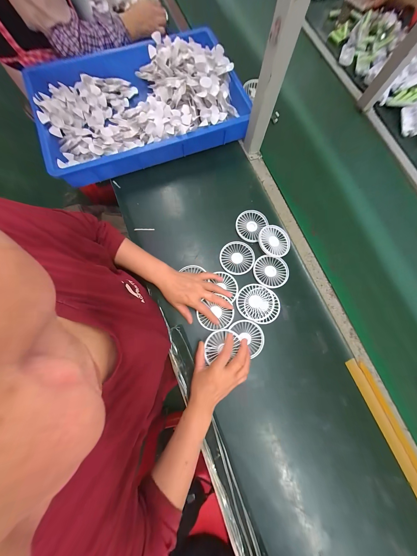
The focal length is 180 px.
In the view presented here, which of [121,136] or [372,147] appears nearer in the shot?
[121,136]

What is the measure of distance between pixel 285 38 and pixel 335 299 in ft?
1.757

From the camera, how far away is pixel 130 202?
1.654 ft

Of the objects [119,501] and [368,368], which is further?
[368,368]

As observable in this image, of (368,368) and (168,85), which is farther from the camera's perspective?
(168,85)

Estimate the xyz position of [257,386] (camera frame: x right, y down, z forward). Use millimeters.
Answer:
(116, 257, 422)

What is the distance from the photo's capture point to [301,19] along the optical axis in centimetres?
29.2

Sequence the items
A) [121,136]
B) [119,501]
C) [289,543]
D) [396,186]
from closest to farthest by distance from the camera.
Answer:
1. [119,501]
2. [289,543]
3. [121,136]
4. [396,186]

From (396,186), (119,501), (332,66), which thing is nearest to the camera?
(119,501)

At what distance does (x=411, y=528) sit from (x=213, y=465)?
1.366 feet

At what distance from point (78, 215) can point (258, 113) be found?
0.496 m

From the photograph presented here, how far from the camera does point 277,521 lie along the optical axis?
0.356 metres

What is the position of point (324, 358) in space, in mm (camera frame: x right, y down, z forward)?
(275, 191, 425)

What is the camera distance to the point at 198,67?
0.498 metres

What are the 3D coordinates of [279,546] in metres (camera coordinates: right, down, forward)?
(0.137, 0.522, 0.348)

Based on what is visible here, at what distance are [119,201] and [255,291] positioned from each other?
449 mm

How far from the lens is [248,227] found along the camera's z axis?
48.9cm

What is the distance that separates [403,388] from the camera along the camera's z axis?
496 millimetres

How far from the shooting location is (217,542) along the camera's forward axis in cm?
52.9

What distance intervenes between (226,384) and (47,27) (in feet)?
3.550

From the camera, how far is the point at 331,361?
1.393 feet

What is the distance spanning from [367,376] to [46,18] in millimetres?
1277

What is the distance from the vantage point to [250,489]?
36.4cm
